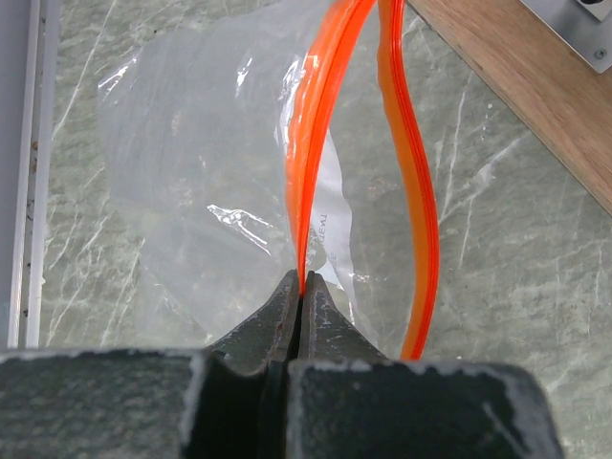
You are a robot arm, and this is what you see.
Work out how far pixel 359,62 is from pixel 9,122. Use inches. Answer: ~14.0in
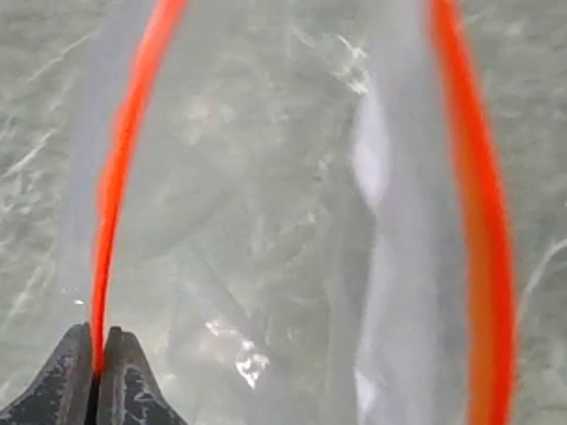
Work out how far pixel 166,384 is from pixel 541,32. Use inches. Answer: ~11.0in
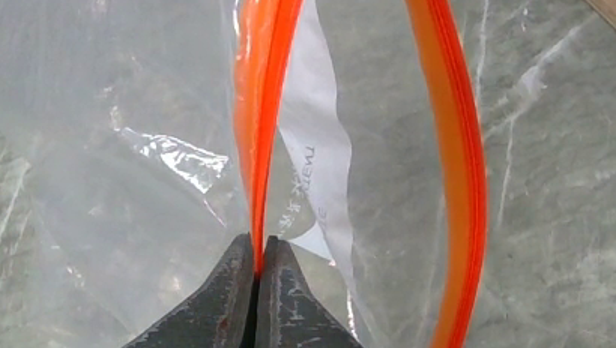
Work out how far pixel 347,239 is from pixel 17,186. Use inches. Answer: ~7.5in
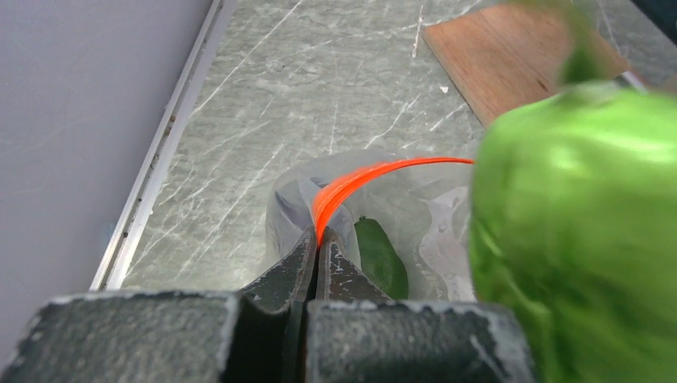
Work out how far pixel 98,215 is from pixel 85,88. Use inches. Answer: ~5.6in
